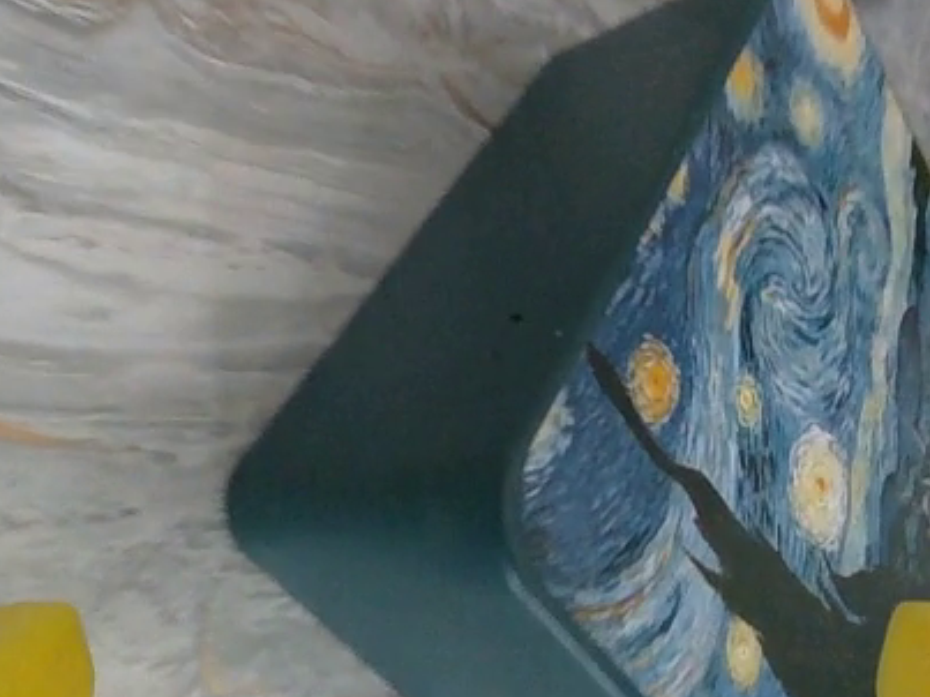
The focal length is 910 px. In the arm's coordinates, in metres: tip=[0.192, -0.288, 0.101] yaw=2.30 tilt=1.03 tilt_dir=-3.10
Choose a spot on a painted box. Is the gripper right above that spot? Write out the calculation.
Painted box: at (615, 478)
Where the gripper would land: (111, 613)
Gap right in the image ≈ 0.035 m
Gap up in the image ≈ 0.020 m
Image right, in the arm's axes = (cos(yaw), sin(yaw)) = (cos(2.30), sin(2.30)) = (-0.666, 0.746)
Image up, in the arm's axes = (-sin(yaw), cos(yaw)) = (-0.746, -0.666)
Move = gap right · image right + gap up · image up = 0.035 · (-0.666, 0.746) + 0.020 · (-0.746, -0.666) = (-0.038, 0.013) m
Target = tip + move = (0.192, -0.288) + (-0.038, 0.013) = (0.154, -0.275) m
Length of the move = √((-0.038)² + 0.013²) = 0.040 m
Lined up (within 0.02 m)? 0.040 ≥ 0.02, so no
